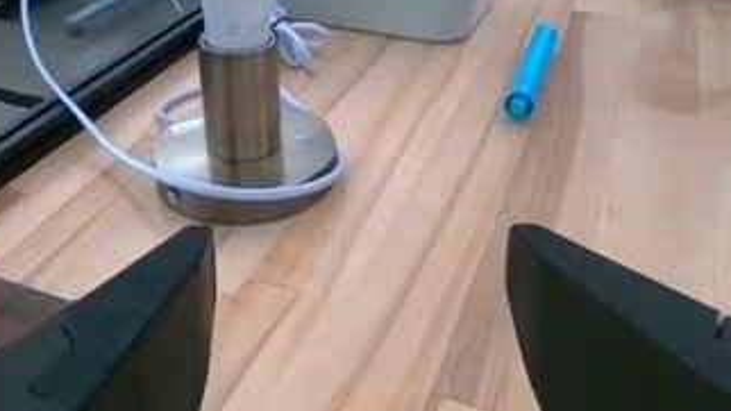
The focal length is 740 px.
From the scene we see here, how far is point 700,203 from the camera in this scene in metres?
0.39

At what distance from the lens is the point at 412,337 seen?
30.6 centimetres

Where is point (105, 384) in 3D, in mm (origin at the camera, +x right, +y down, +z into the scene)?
(-22, 15, 62)

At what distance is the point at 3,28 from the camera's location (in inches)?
110.45

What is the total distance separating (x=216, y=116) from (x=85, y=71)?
155 mm

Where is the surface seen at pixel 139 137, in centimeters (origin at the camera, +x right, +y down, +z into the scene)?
(-13.5, -4.1, 42.7)

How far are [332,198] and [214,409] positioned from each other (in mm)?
141

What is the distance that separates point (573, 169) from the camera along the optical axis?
1.352ft

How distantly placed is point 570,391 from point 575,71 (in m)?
0.45

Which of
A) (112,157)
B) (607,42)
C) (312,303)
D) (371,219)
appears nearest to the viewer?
(312,303)

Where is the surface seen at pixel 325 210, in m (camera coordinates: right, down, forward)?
(-0.021, 0.002, 0.375)

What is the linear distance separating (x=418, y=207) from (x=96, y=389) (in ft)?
1.06

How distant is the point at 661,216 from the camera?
0.38 m

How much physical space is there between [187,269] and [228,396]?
202mm

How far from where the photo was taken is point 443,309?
1.048ft

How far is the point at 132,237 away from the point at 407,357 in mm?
148

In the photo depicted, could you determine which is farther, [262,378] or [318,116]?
[318,116]

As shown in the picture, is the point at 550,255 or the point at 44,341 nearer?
the point at 44,341

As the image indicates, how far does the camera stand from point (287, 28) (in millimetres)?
504

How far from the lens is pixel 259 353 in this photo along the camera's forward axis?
296 mm

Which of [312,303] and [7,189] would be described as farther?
[7,189]

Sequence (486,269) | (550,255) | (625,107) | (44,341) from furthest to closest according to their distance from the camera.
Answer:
(625,107)
(486,269)
(550,255)
(44,341)

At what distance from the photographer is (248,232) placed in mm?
357
